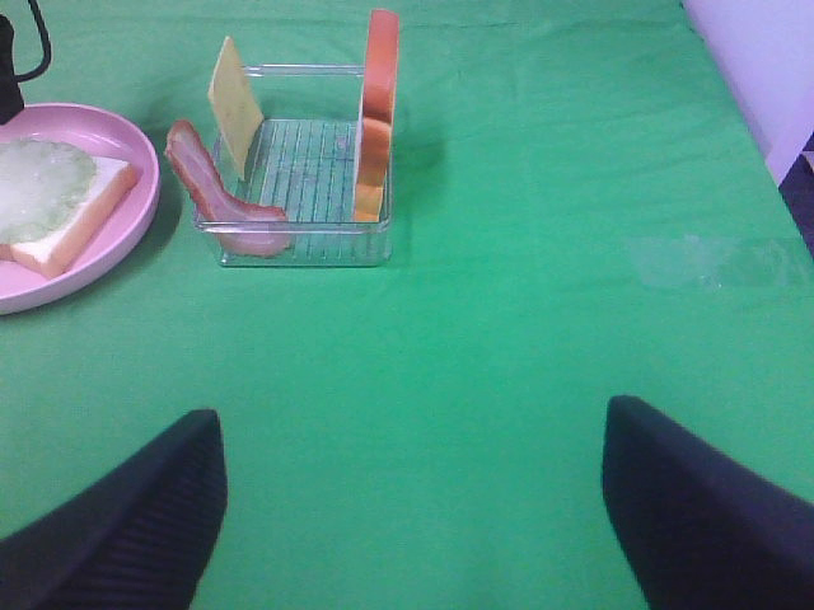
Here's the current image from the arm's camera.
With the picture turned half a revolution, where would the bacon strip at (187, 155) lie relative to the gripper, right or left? right
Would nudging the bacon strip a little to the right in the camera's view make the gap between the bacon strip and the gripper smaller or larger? smaller
